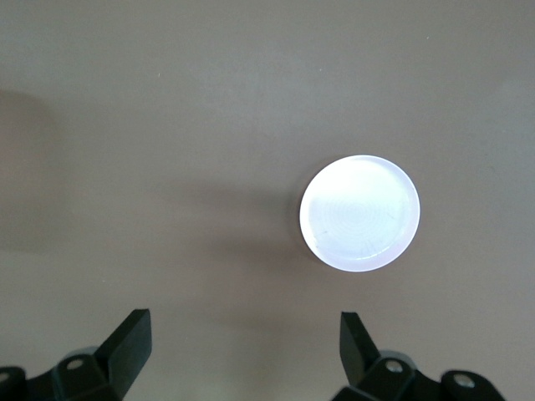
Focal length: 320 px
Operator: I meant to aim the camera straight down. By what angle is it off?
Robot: 11 degrees
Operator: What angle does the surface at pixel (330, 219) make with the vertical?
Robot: 88 degrees
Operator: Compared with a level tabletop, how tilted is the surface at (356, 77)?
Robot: 0 degrees
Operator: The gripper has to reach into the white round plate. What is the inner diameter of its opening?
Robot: 17.0 centimetres
